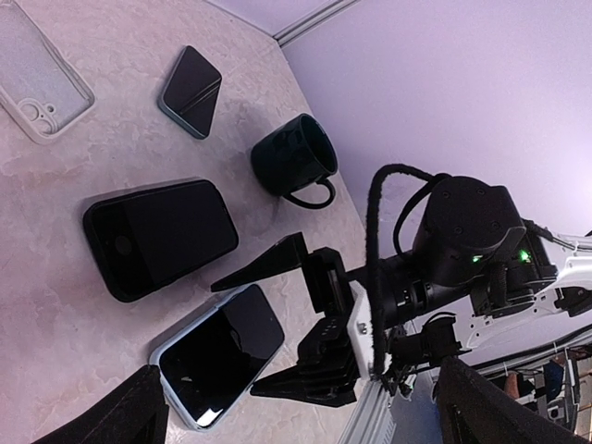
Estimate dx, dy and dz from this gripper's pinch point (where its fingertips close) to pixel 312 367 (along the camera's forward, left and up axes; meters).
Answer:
(0.061, -0.006, -0.023)

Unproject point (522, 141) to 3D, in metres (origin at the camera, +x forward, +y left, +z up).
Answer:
(0.594, -0.501, 0.179)

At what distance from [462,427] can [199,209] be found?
10.57 inches

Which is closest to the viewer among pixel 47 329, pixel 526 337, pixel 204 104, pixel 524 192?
pixel 47 329

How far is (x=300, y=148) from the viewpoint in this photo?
37.9cm

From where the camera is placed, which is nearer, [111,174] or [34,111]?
[34,111]

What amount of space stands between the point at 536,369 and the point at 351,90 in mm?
875

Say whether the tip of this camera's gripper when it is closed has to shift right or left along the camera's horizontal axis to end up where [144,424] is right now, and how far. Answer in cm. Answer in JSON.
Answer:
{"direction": "left", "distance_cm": 4.8}

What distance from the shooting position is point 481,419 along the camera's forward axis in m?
0.067

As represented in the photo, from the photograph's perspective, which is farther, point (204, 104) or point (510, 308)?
point (204, 104)

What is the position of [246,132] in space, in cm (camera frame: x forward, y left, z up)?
(43.8, 7.0, 12.4)

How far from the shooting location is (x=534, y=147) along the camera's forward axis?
584mm

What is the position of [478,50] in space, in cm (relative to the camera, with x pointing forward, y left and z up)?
(59.4, -41.4, 39.3)

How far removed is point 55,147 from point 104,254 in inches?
3.61

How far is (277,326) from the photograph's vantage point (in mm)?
325

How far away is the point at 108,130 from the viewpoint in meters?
0.242

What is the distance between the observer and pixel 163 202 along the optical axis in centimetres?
25.9

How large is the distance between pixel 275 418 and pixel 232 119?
36.5cm

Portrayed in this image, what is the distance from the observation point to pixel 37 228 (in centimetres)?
16.7

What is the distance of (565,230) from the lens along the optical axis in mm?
583

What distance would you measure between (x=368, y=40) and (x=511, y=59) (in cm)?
34.9

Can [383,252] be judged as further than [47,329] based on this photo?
Yes

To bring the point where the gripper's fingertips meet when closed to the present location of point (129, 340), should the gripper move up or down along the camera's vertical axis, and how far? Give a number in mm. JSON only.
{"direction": "down", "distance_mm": 32}

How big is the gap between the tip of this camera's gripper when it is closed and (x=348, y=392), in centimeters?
8.0

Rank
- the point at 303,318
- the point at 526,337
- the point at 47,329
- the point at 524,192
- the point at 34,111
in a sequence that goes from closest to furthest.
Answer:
the point at 47,329 < the point at 34,111 < the point at 303,318 < the point at 524,192 < the point at 526,337

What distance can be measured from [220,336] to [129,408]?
0.636 ft

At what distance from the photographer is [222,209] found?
321mm
